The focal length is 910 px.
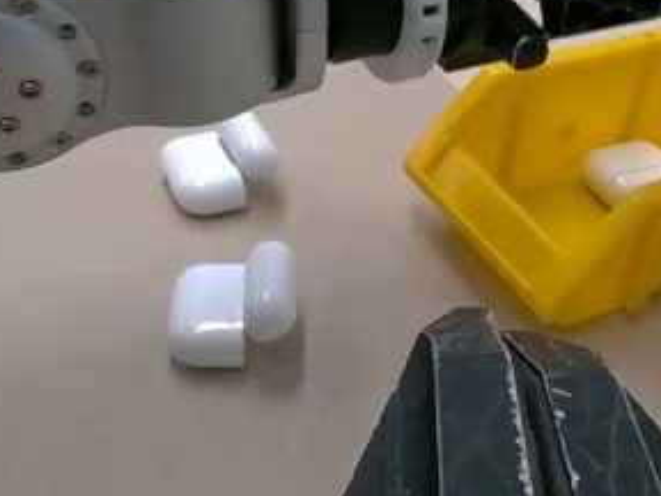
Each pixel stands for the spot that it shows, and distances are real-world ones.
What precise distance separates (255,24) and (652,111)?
11.82 inches

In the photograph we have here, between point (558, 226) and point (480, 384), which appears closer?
point (480, 384)

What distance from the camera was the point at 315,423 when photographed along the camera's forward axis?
0.343 m

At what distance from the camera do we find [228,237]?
1.399 ft

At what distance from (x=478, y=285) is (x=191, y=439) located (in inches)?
5.71

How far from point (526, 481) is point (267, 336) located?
0.952 ft

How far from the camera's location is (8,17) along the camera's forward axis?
0.222 m

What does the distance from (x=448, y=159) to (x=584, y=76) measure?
8.5 cm

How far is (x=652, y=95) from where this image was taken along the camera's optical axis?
471 mm

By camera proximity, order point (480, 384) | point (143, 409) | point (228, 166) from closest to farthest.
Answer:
point (480, 384) < point (143, 409) < point (228, 166)

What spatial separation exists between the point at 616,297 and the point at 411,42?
0.169m

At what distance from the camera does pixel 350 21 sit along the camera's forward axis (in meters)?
0.262

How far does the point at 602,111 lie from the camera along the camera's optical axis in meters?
0.459

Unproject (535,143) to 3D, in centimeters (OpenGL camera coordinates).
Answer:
(10.3, 5.2, -44.8)

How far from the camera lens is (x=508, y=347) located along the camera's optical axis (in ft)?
0.262

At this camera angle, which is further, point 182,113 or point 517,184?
point 517,184

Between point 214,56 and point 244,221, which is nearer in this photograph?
point 214,56

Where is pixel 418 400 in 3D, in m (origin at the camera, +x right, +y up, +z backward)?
(0.007, -0.013, -0.074)

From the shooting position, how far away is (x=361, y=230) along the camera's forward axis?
0.432 m

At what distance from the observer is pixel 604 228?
34.9cm

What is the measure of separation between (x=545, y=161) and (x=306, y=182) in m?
0.122

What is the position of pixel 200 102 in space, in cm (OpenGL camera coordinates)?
(-3.5, 3.9, -25.4)

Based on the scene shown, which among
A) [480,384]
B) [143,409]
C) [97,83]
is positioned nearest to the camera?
[480,384]
